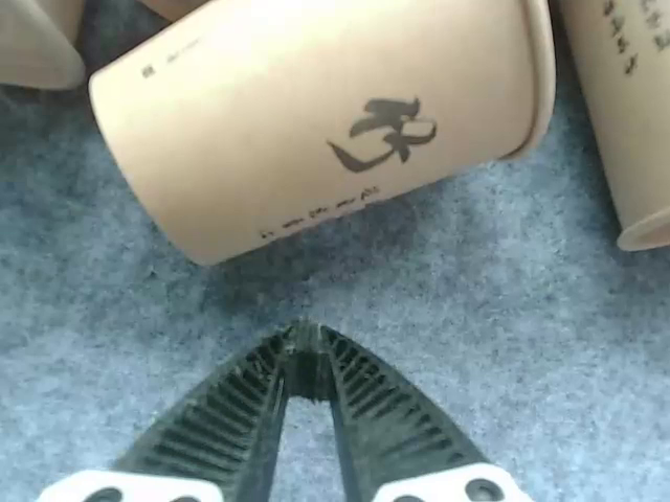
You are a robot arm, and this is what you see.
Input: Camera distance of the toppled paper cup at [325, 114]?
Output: The distance between the lens and the toppled paper cup at [325, 114] is 9.0 centimeters.
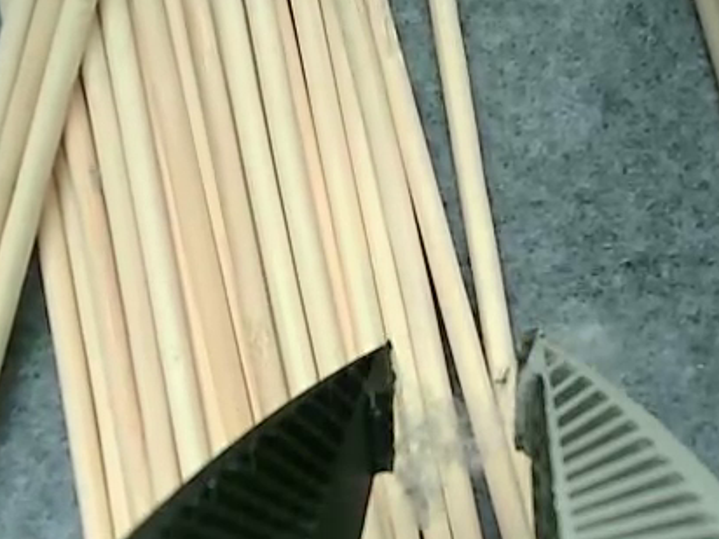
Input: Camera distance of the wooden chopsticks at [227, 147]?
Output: The distance between the lens and the wooden chopsticks at [227, 147] is 14.8 centimeters.
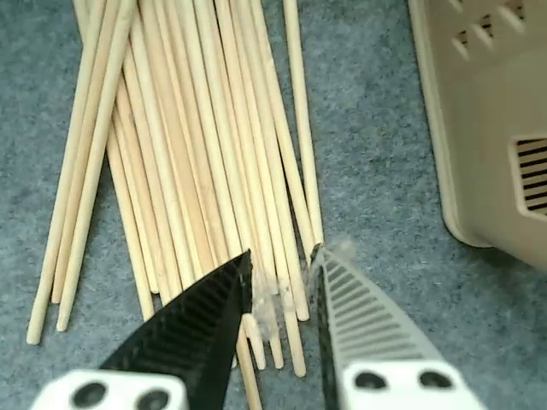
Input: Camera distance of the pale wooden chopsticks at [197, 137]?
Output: The distance between the lens and the pale wooden chopsticks at [197, 137] is 15.7 centimeters.
